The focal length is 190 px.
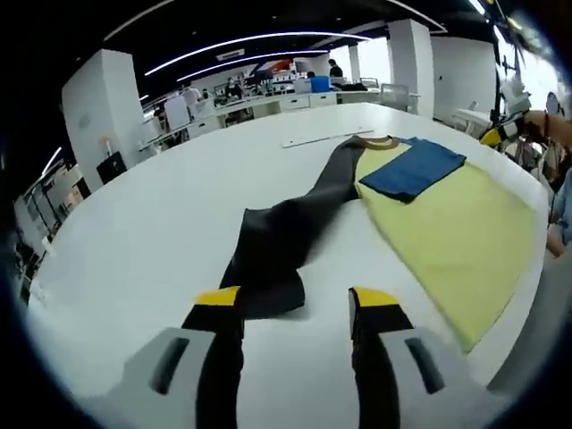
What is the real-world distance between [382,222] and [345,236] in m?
0.05

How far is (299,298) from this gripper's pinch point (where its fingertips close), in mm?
34

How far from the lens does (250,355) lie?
0.12m

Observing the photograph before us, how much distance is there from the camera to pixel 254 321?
0.14 metres

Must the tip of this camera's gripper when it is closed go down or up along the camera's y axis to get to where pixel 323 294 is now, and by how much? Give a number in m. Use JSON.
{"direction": "down", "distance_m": 0.025}

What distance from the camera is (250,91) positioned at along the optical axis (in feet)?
15.70

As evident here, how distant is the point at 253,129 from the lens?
2.409ft

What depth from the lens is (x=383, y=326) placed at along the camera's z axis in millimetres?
63

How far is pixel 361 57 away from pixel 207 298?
6.75 metres

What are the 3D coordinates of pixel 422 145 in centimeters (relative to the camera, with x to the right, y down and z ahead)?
(30.7, -15.8, 36.1)

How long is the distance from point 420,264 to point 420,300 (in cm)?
4.1

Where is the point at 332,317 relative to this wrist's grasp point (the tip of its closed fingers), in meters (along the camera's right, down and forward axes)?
(0.035, 0.039, 0.014)

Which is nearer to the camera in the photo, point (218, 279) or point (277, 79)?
point (218, 279)

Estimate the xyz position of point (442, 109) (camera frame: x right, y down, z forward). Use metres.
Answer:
(3.780, -2.592, 3.178)

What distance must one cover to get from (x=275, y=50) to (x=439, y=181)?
6.93m

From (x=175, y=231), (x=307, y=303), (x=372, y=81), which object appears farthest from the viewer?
(x=372, y=81)

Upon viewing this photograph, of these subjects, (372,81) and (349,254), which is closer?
(349,254)

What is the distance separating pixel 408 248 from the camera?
0.18m

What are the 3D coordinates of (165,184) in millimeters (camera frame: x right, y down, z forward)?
(-365, -75, 443)

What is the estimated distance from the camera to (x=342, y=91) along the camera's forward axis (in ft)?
7.28

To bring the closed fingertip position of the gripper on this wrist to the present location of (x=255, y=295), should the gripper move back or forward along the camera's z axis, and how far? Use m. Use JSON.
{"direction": "forward", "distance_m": 0.032}

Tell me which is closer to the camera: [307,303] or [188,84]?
[307,303]

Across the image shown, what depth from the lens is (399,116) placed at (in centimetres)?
68.3

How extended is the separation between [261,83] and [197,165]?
5.61 m

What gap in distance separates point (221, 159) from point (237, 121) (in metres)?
4.41

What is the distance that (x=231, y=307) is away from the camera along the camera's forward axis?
0.08m

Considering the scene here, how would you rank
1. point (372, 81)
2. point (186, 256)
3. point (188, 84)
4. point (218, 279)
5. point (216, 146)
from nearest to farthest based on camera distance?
point (218, 279) < point (186, 256) < point (216, 146) < point (372, 81) < point (188, 84)
